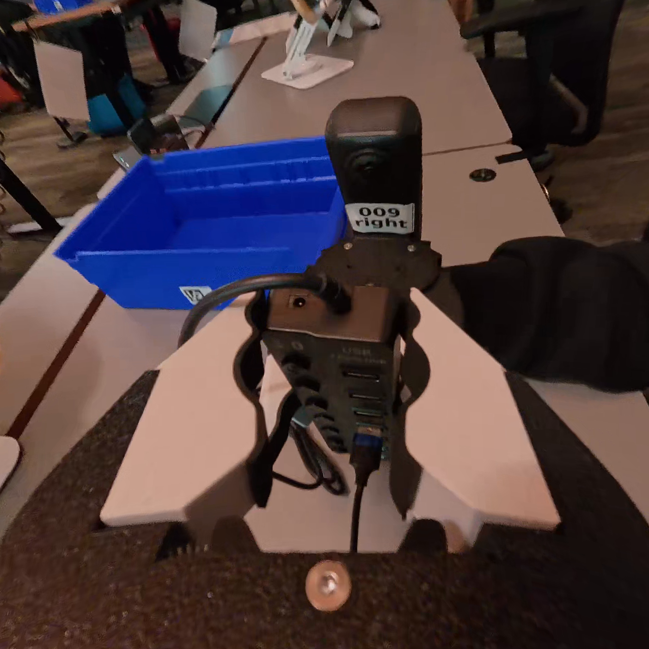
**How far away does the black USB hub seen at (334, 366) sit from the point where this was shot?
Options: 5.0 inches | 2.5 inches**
5.0 inches

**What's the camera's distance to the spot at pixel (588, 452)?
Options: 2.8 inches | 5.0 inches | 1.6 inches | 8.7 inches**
2.8 inches

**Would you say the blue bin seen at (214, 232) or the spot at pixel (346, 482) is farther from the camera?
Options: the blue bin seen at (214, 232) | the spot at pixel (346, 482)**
the blue bin seen at (214, 232)

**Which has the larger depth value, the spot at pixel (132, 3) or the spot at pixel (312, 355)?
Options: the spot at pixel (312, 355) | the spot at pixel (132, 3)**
the spot at pixel (132, 3)

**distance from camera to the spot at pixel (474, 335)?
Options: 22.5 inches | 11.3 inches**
11.3 inches

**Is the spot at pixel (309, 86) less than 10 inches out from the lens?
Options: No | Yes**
No

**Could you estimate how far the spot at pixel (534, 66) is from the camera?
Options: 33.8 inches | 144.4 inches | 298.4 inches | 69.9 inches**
33.8 inches

